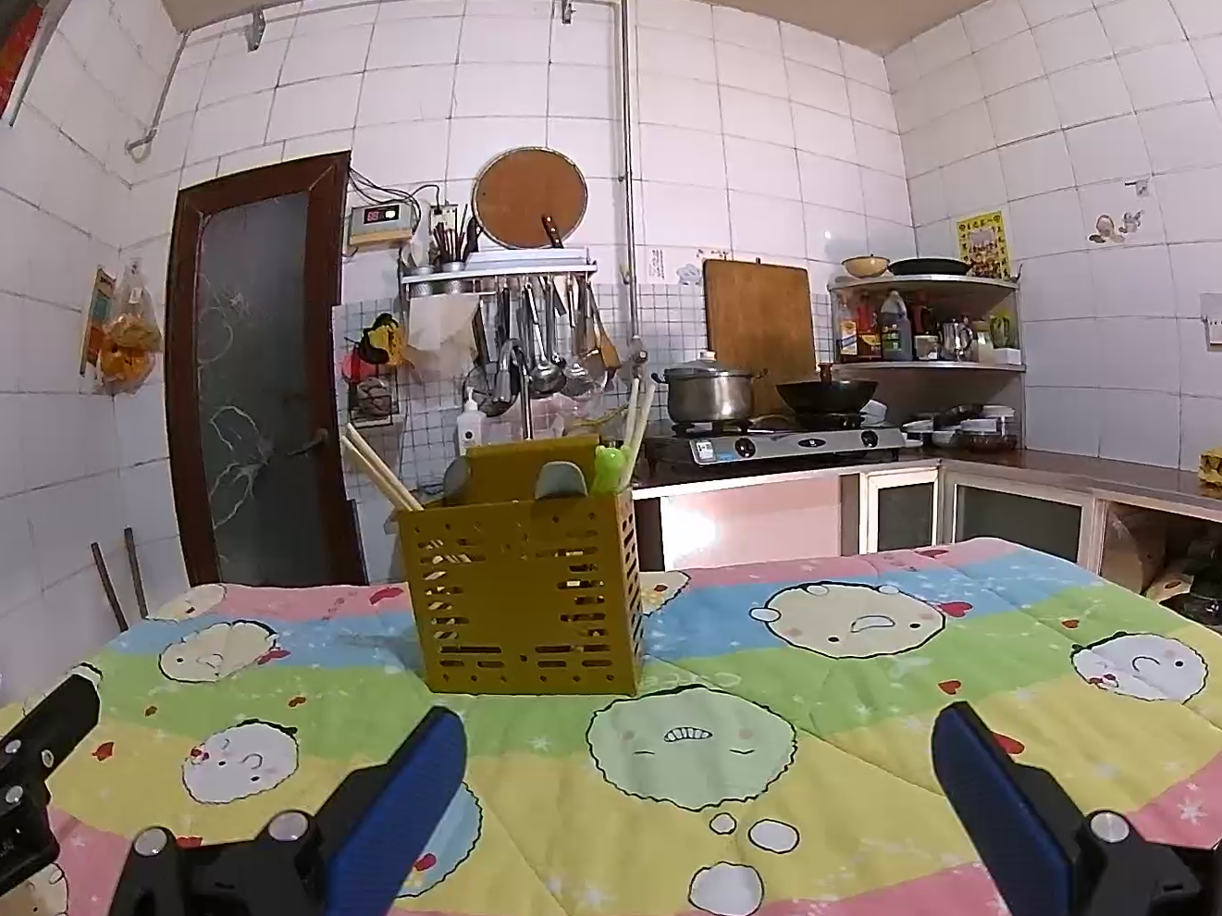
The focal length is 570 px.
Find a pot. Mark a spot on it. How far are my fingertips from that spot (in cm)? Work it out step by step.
Where the fingertips would meet: pixel (700, 697), depth: about 12.9 cm
Pot: pixel (706, 389), depth: about 148.9 cm
Forward = object depth - fingertip depth = 148.9 - 12.9 = 136.0 cm
Right of the fingertips: about 2.6 cm
Down from the fingertips: about -43.6 cm
Straight-line distance = sqrt(forward^2 + right^2 + down^2) = sqrt(136.0^2 + 2.6^2 + (-43.6)^2) = 142.8 cm
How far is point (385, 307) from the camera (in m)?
1.423
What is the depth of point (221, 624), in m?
0.450
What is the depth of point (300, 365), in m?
1.360
